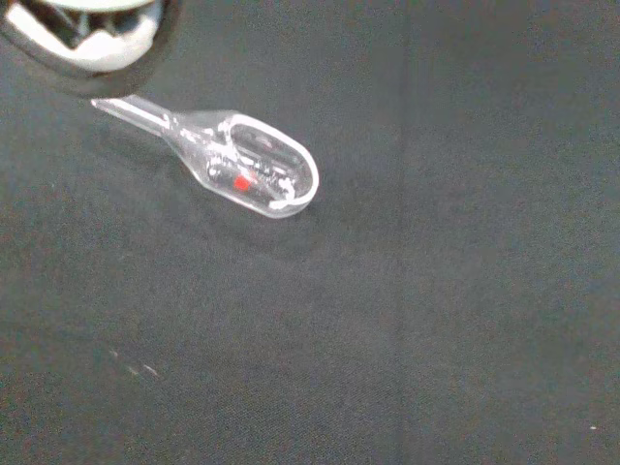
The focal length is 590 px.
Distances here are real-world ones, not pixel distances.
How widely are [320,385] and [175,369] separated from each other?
0.182 feet

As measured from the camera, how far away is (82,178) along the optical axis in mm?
254

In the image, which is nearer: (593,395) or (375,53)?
(593,395)

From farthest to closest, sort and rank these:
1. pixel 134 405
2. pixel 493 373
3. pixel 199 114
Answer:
pixel 199 114 → pixel 493 373 → pixel 134 405

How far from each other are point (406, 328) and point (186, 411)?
97 millimetres

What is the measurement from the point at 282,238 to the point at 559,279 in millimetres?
137

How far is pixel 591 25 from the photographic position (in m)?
0.419

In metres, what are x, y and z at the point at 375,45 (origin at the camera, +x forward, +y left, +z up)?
(0.351, -0.037, 0.111)

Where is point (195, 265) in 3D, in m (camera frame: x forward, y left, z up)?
(0.245, 0.049, -0.013)

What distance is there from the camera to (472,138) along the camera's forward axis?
0.327 m

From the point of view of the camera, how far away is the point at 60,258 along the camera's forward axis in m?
0.233

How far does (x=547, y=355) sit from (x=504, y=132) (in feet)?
0.435

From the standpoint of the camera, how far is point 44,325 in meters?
0.218

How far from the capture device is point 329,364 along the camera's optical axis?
0.236 metres

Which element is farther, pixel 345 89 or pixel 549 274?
pixel 345 89

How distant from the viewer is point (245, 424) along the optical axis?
0.216 meters

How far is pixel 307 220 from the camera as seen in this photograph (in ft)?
0.888

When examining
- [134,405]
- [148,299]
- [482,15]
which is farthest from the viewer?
[482,15]

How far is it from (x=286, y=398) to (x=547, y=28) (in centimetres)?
31.8

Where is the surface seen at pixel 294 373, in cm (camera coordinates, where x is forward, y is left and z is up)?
(23.1, 0.7, -5.5)

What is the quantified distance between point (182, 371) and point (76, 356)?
0.124ft

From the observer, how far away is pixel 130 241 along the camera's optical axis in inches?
9.59

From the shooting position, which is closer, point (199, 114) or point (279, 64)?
point (199, 114)
